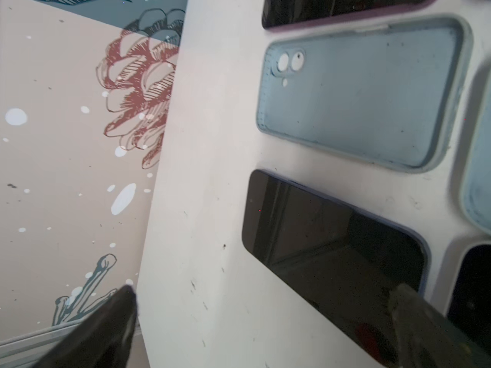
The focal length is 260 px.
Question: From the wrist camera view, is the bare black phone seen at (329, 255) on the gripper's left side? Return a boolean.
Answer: false

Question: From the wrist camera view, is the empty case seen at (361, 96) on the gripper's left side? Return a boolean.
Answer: false

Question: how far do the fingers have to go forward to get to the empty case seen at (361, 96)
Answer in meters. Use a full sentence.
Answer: Along the gripper's pointing direction, the empty case seen at (361, 96) lies ahead of the fingertips by 0.100 m.

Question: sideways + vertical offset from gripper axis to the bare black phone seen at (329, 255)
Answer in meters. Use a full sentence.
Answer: The in-plane displacement from the gripper axis to the bare black phone seen at (329, 255) amounts to 0.044 m to the right and 0.047 m down.

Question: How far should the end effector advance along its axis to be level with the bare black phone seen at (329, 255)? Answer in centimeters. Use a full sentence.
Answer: Along the gripper's pointing direction, the bare black phone seen at (329, 255) lies ahead of the fingertips by 6.0 cm.

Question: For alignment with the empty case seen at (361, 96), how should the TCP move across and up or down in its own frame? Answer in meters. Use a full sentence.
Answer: The sideways and vertical offset from the gripper's axis to the empty case seen at (361, 96) is 0.064 m to the right and 0.042 m up.

